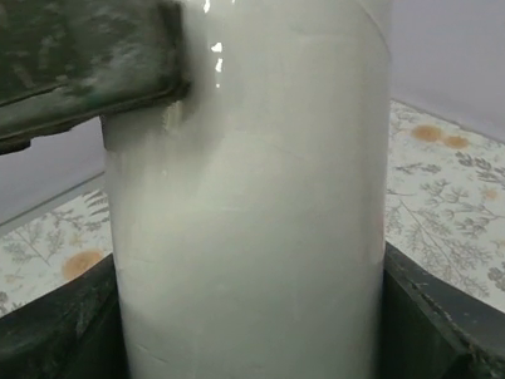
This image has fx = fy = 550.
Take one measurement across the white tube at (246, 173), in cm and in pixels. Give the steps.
Real size ~ 5.1 cm
Endpoints: (107, 173), (385, 173)
Apparent size = 385 - 107 = 278 px
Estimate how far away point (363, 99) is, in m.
0.10
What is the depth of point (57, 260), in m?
0.59
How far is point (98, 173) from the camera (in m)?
0.76
